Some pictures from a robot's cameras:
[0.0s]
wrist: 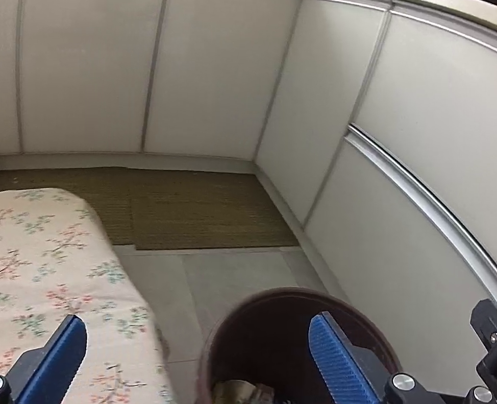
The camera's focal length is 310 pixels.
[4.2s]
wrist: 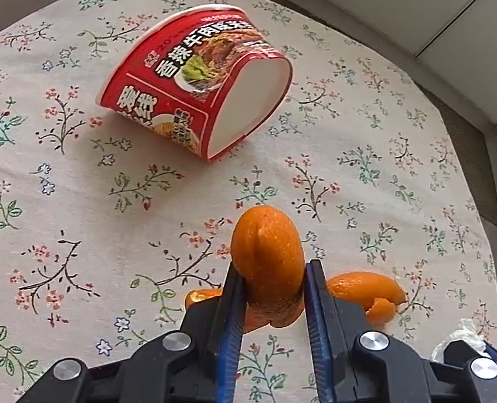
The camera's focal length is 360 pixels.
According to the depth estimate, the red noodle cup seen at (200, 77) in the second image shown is twenty-one centimetres from the camera.
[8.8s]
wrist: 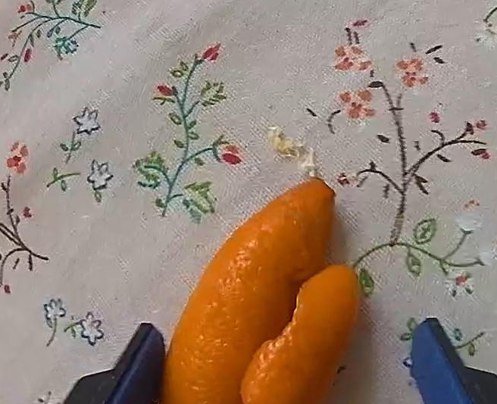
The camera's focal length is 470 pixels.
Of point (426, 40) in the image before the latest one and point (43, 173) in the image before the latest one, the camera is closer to point (43, 173) in the image before the latest one.
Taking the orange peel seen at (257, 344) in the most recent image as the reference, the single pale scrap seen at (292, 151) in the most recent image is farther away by three centimetres.
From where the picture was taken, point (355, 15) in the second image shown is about eighty-six centimetres away.
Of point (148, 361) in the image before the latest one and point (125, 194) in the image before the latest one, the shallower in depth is point (148, 361) in the image before the latest one.
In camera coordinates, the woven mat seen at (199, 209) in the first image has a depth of ninety-five centimetres.
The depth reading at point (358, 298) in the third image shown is eleven centimetres.
